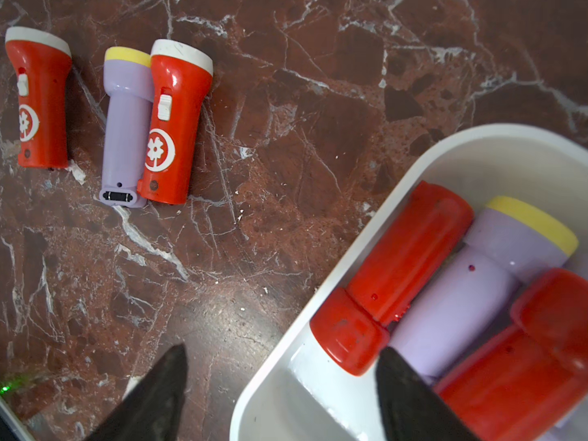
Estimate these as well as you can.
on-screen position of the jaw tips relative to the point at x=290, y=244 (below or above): below
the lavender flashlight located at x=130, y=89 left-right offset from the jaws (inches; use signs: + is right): -5
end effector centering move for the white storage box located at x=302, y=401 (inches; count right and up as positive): (+1, -5)
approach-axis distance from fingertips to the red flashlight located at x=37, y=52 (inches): 8
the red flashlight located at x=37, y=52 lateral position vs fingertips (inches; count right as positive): -9
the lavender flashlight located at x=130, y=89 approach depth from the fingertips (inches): 7
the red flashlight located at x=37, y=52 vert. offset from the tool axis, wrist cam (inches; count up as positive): +4
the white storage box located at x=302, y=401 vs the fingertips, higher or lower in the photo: lower
